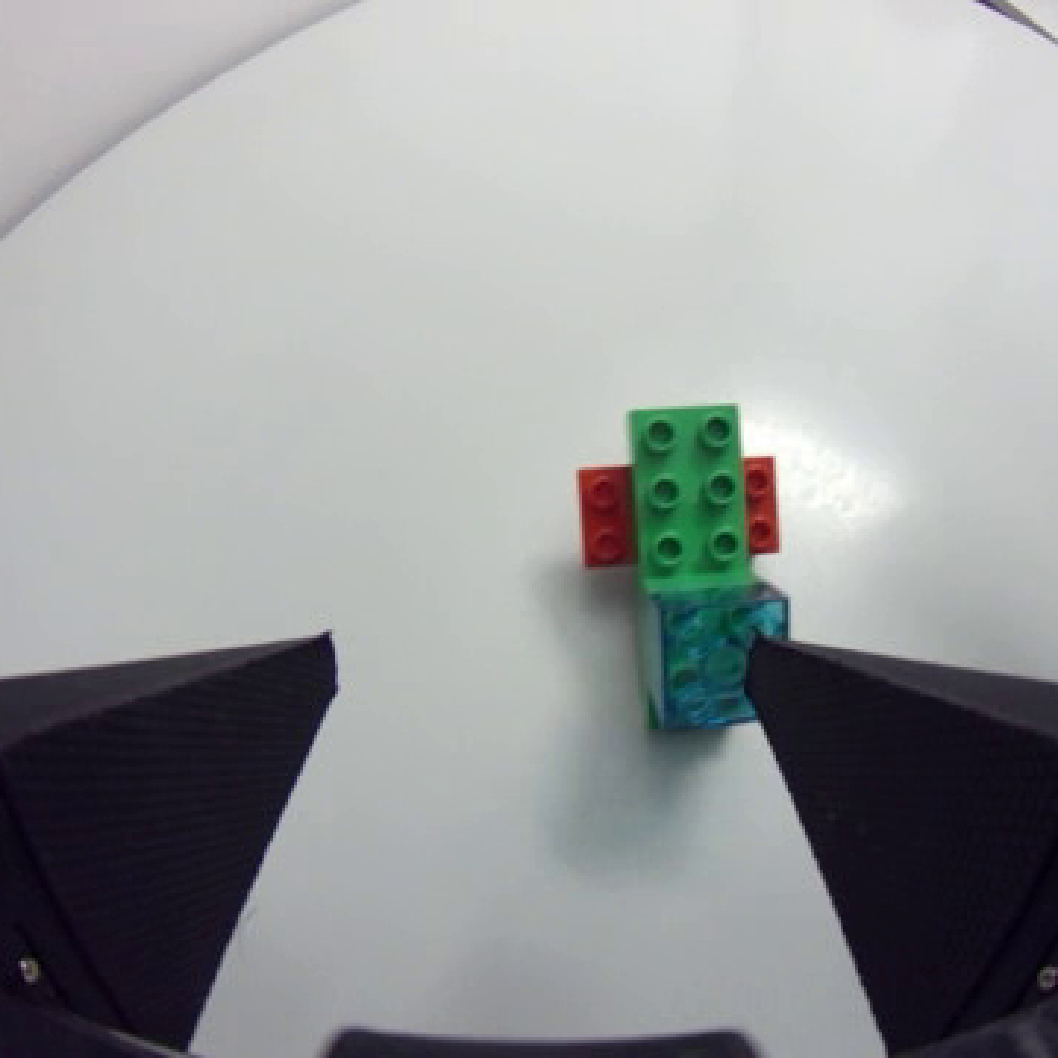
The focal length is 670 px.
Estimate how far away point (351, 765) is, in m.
0.201
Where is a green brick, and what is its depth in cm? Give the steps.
Position in the image: (689, 454)
Opposite edges: (636, 501), (741, 493)
Apparent size = sqrt((741 - 636)^2 + (501 - 493)^2) = 105 px
Real size ≈ 3.0 cm
Depth = focal length * real size / apparent size = 670 * 3.0 / 105 = 19.1 cm
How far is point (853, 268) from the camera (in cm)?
29.1
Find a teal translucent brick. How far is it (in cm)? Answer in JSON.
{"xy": [700, 621], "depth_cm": 14.8}
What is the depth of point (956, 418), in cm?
24.6
